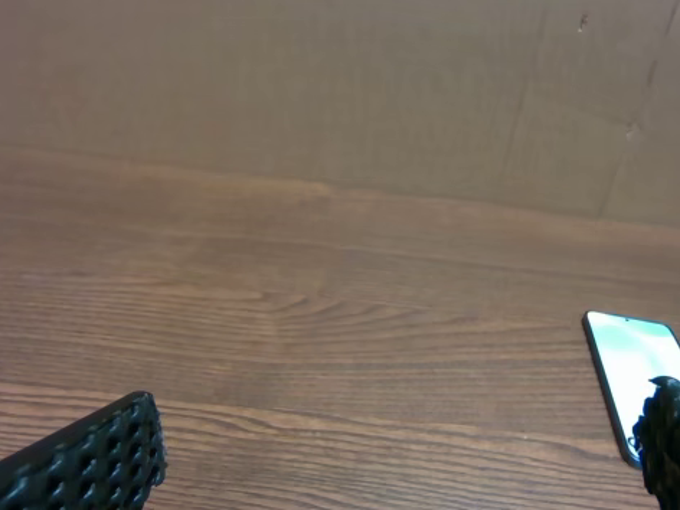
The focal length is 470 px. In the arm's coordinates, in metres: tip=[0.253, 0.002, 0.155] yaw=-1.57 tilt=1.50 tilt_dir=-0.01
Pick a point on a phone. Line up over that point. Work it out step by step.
Phone: at (637, 353)
Spot straight below the gripper: below the image
Error right in the image ≈ 0.226 m
Error up in the image ≈ 0.222 m
Image right, in the arm's axes = (cos(yaw), sin(yaw)) = (cos(-1.57), sin(-1.57)) = (0.001, -1.000)
Image up, in the arm's axes = (-sin(yaw), cos(yaw)) = (1.000, 0.001)
Move = error right × image right + error up × image up = 0.226 × (0.001, -1.000) + 0.222 × (1.000, 0.001) = (0.222, -0.226) m
New position = tip + move = (0.253, 0.002) + (0.222, -0.226) = (0.475, -0.224) m
Length of the move = √(0.222² + (-0.226)²) = 0.317 m
Lined up to begin with (within 0.02 m)? 0.317 ≥ 0.02, so no
